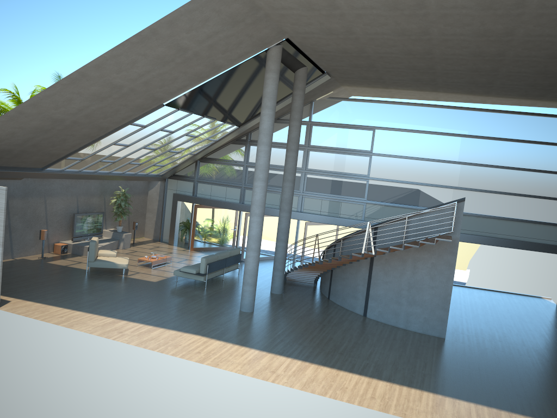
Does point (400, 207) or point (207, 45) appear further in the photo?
point (400, 207)

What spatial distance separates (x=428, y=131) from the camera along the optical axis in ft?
56.7

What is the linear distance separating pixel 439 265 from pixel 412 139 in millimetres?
6549

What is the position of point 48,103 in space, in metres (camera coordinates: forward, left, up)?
(10.86, 5.18, 2.37)

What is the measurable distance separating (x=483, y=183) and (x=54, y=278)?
14.4 metres

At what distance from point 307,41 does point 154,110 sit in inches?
180

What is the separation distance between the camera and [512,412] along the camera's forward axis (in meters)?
8.56

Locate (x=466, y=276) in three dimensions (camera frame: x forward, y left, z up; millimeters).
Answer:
(21213, -8289, -2978)

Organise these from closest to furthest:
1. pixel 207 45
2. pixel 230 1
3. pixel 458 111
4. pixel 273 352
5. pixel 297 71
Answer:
pixel 230 1, pixel 273 352, pixel 207 45, pixel 297 71, pixel 458 111

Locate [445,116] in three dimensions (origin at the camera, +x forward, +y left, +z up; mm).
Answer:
(17235, -5957, 3294)

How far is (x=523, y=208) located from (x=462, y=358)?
26.8ft

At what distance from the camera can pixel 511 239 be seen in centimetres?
1681

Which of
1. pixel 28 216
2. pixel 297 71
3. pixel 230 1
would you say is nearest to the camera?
pixel 230 1

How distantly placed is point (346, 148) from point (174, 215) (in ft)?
26.6

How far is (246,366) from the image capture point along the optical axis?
9279 millimetres

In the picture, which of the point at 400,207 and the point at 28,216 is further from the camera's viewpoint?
the point at 400,207

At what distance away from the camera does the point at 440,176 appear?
1736cm

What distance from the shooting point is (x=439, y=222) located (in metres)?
12.3

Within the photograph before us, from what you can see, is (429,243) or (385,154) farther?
(385,154)

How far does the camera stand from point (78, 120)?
40.4 feet

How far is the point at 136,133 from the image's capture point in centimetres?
1471

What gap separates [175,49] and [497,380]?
32.1ft

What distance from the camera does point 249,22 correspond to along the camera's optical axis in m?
10.6
